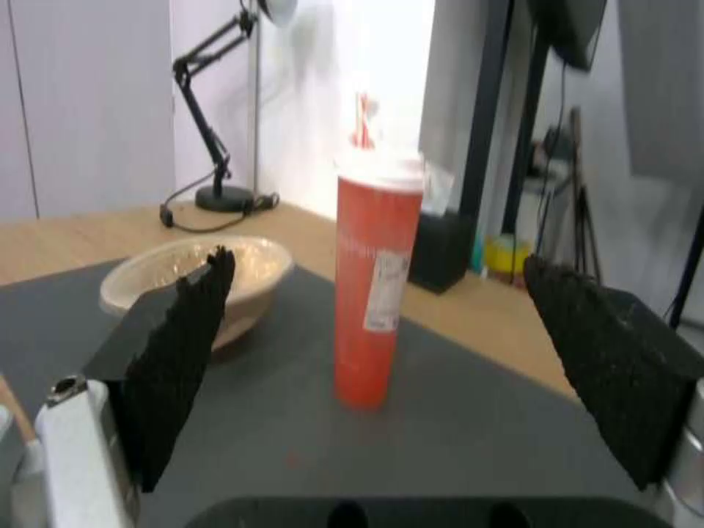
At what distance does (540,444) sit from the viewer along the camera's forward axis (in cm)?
32.8

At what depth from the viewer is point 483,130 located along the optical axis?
2.645 ft

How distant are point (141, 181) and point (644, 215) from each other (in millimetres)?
2648

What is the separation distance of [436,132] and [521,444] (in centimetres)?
58.4

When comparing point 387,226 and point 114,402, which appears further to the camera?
point 387,226

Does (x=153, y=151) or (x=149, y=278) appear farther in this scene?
(x=153, y=151)

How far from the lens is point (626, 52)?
142.6cm

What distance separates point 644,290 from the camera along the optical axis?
218.0 centimetres

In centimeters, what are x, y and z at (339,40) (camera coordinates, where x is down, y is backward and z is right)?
(-37.7, -80.8, -2.7)

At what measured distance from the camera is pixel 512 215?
1.291m

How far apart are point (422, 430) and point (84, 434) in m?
0.303

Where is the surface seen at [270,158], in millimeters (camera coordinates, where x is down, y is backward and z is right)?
(-219, -1005, -229)

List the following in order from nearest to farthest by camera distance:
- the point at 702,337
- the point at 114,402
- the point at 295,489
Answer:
the point at 114,402
the point at 295,489
the point at 702,337

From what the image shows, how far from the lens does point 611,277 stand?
2.282 metres

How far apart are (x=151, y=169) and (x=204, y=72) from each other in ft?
1.171

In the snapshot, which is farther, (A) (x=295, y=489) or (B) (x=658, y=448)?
(A) (x=295, y=489)

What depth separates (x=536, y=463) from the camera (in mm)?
311

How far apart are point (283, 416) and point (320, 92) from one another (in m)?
0.681

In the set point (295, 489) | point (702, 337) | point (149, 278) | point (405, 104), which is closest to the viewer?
point (295, 489)

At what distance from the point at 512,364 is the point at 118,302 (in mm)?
420

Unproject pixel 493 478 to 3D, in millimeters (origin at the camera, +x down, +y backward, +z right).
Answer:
(136, -294, 118)

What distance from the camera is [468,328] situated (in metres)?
0.480

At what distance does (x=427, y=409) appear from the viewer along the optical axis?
13.77 inches
